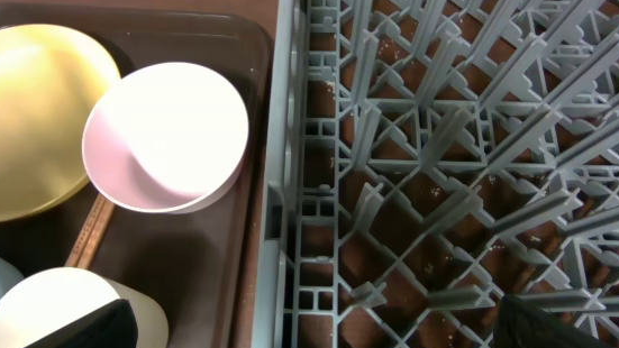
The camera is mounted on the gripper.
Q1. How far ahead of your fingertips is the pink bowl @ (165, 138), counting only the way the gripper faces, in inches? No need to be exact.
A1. approx. 9 in

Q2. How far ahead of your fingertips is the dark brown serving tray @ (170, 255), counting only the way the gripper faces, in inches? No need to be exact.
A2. approx. 6 in

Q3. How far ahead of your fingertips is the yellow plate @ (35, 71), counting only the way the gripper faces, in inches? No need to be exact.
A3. approx. 11 in

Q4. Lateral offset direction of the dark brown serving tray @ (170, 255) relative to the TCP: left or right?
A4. left

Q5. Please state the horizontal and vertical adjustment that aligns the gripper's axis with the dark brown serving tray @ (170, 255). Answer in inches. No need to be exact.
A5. left by 4 in, down by 3 in

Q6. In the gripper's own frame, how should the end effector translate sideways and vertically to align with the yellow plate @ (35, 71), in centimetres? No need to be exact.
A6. left by 25 cm, up by 4 cm

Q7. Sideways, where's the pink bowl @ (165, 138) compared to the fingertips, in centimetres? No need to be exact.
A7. left by 12 cm

